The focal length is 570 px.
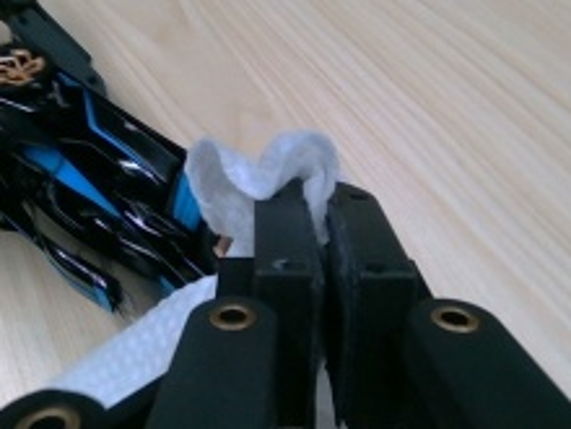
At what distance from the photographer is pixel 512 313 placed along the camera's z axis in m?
0.187

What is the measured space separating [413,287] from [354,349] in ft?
0.038

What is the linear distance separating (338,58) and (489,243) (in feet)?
0.362

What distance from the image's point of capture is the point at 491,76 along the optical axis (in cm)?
25.6

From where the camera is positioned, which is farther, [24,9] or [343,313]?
[24,9]

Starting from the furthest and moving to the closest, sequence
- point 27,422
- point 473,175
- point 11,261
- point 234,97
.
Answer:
point 234,97 > point 473,175 > point 11,261 > point 27,422

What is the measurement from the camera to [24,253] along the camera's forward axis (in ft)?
0.630

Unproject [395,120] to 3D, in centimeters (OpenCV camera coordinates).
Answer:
(4.6, -3.9, 23.7)

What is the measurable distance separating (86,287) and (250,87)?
0.382 ft

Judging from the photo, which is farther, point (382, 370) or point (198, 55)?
point (198, 55)

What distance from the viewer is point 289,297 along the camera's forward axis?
0.075 metres

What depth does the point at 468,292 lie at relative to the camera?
191mm

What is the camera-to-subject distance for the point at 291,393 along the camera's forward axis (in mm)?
77

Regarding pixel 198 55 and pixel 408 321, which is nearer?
pixel 408 321

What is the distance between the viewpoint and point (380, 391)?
0.254ft

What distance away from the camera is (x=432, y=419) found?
6.7 cm

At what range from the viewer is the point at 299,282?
0.243ft

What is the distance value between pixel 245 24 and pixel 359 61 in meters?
0.060

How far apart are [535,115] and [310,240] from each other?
19.3 centimetres

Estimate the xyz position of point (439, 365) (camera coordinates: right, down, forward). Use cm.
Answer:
(1.6, 1.6, 6.2)

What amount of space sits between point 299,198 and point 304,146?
0.012m

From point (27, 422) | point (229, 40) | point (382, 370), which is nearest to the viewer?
point (27, 422)

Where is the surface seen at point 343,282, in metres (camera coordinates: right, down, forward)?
(0.008, 0.009, 0.080)
